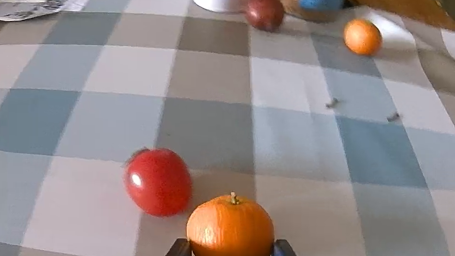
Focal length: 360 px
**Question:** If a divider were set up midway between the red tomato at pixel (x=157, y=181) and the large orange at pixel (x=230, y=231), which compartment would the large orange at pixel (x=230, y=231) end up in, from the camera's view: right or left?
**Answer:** Right

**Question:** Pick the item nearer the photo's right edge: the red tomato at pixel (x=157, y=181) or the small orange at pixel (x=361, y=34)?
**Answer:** The small orange

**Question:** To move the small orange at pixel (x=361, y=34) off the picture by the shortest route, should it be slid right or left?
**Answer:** Right

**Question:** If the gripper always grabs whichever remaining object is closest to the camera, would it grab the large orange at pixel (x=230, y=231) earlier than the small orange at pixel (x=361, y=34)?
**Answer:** Yes

